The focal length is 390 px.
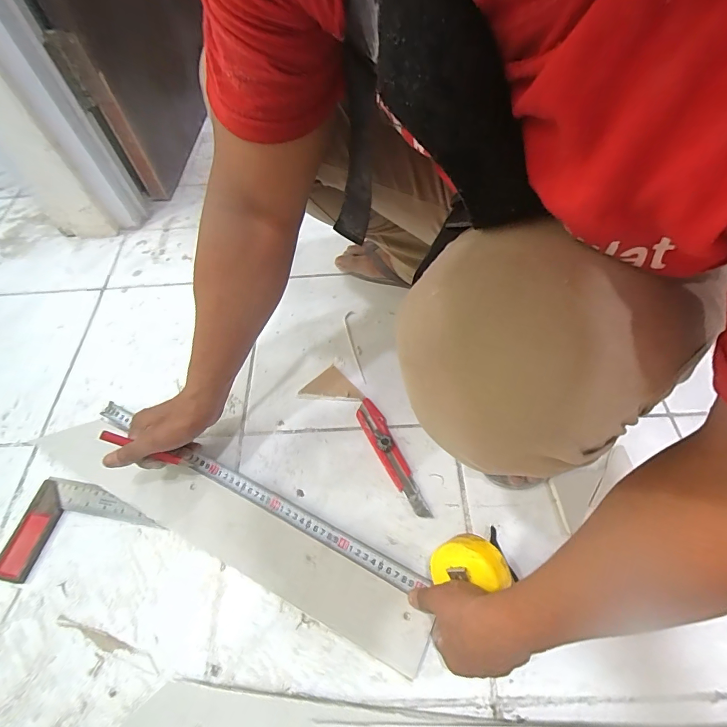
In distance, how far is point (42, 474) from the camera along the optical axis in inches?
20.92

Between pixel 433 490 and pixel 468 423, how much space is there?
0.32m

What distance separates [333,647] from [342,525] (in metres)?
0.12

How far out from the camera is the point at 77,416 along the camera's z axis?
57.6 centimetres

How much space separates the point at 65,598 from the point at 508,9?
65.2 cm

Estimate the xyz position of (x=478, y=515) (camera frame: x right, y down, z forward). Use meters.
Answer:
(0.143, 0.188, 0.481)

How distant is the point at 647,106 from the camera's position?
139 mm

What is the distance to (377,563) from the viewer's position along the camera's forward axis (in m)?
0.45

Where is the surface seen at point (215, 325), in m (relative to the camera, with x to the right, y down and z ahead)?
(-0.160, -0.041, 0.420)

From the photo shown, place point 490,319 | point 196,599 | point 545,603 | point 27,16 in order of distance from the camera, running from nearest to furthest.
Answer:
point 490,319
point 545,603
point 196,599
point 27,16

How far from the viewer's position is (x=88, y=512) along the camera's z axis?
1.644 ft

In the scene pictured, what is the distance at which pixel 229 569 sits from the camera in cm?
45.7

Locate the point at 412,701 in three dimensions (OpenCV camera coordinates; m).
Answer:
(0.049, 0.340, 0.392)

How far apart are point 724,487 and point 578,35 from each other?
0.22 m

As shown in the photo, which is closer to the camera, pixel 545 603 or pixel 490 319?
pixel 490 319

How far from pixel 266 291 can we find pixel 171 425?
0.18m

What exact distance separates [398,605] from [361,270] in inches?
19.34

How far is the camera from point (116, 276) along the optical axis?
72.5 cm

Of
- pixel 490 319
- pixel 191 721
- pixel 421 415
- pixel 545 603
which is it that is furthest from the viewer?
pixel 191 721

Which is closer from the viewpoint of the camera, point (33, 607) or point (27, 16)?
point (33, 607)

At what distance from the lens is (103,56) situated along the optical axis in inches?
24.63

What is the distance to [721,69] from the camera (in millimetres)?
120

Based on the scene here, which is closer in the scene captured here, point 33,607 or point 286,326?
point 33,607
